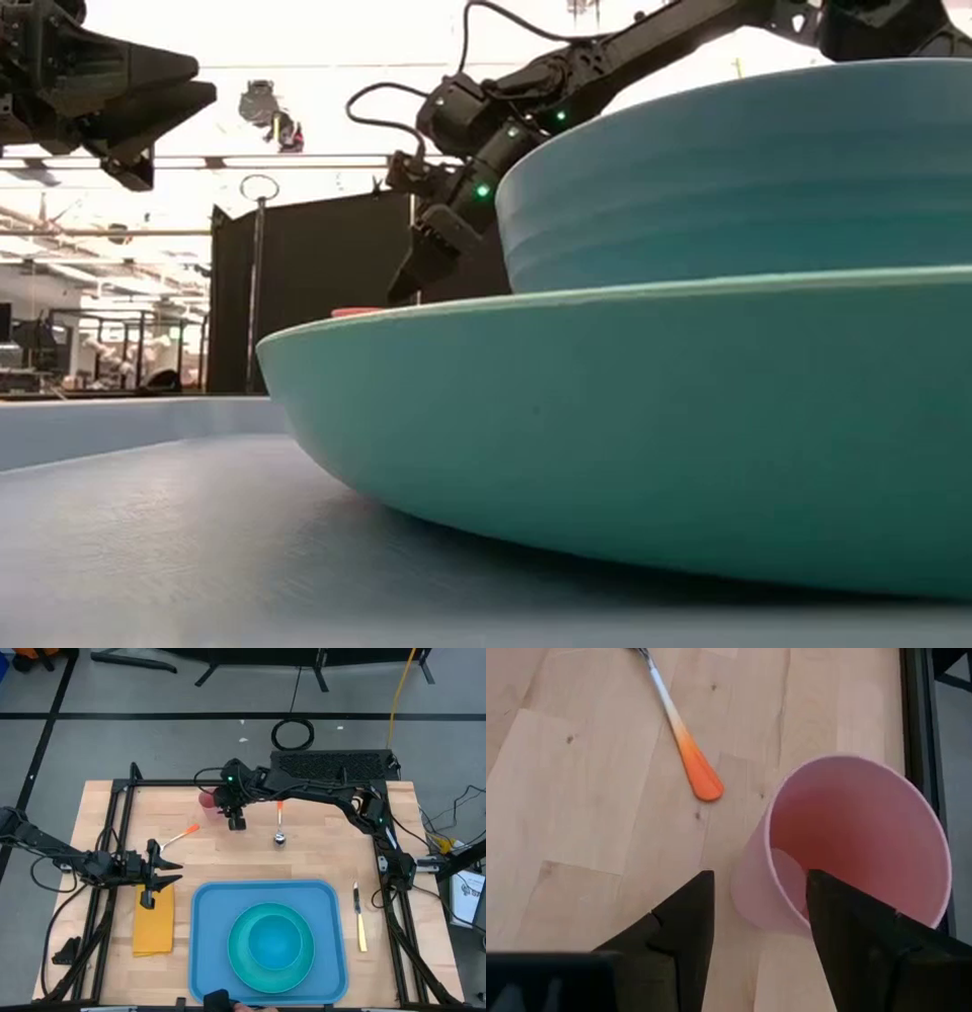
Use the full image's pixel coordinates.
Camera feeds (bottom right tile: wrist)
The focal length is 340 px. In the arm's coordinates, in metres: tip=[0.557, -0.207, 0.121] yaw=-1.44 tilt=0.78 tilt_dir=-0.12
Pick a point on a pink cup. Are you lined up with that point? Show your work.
Pink cup: at (850, 848)
Going straight down, the gripper lands at: (698, 922)
Error right in the picture: about 0.071 m
Error up in the picture: about 0.035 m
Picture right, in the arm's axes = (cos(yaw), sin(yaw)) = (cos(-1.44), sin(-1.44)) = (0.130, -0.991)
Picture up, in the arm's axes = (-sin(yaw), cos(yaw)) = (0.991, 0.130)
Move = error right * picture right + error up * picture up = 0.071 * (0.130, -0.991) + 0.035 * (0.991, 0.130) = (0.044, -0.066) m
Goal = tip + move = (0.557, -0.207) + (0.044, -0.066) = (0.601, -0.273) m
Distance to move = sqrt(0.044^2 + (-0.066)^2) = 0.079 m
Lined up (within 0.02 m)? 0.079 >= 0.02, so no
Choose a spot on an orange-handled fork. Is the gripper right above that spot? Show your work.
Orange-handled fork: at (672, 719)
Going straight down, the gripper lands at: (698, 922)
Error right in the picture: about -0.027 m
Error up in the picture: about 0.142 m
Picture right, in the arm's axes = (cos(yaw), sin(yaw)) = (cos(-1.44), sin(-1.44)) = (0.130, -0.991)
Picture up, in the arm's axes = (-sin(yaw), cos(yaw)) = (0.991, 0.130)
Move = error right * picture right + error up * picture up = -0.027 * (0.130, -0.991) + 0.142 * (0.991, 0.130) = (0.137, 0.045) m
Goal = tip + move = (0.557, -0.207) + (0.137, 0.045) = (0.694, -0.162) m
Distance to move = sqrt(0.137^2 + 0.045^2) = 0.144 m
Lined up (within 0.02 m)? 0.144 >= 0.02, so no
